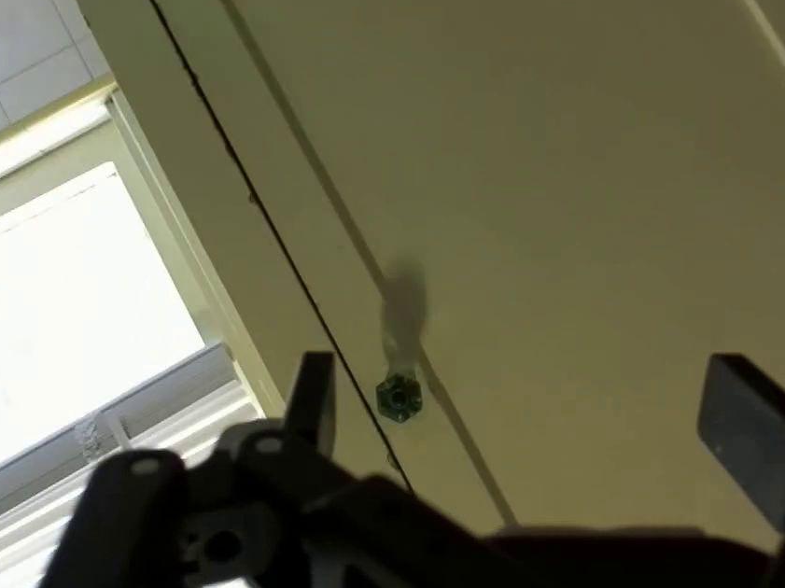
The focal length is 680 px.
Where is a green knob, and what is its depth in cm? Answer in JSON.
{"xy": [400, 394], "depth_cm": 42.0}
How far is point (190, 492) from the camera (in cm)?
10.9
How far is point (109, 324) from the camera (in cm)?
82.8
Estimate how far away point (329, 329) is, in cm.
44.7
